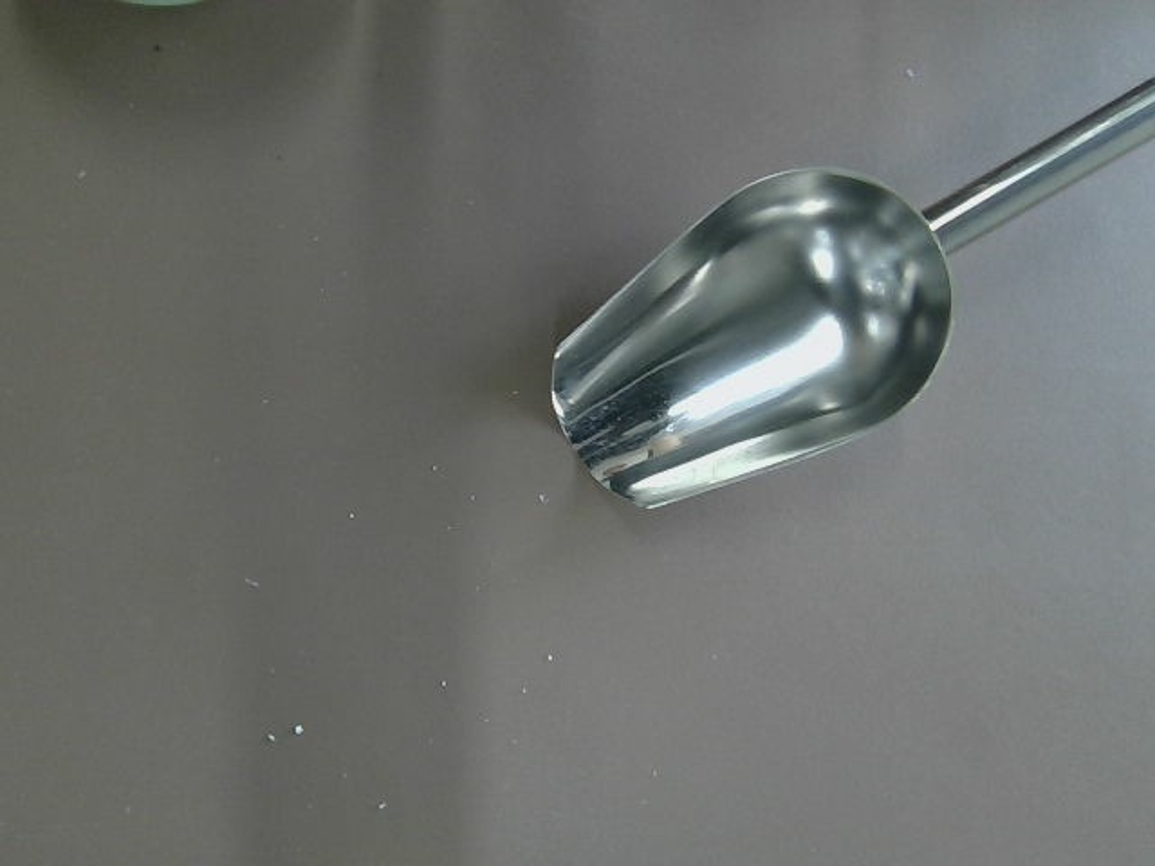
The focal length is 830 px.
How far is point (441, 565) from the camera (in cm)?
33.0
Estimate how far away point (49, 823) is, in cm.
32.7
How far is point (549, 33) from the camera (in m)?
0.33
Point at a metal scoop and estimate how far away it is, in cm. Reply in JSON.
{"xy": [758, 343], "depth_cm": 30.4}
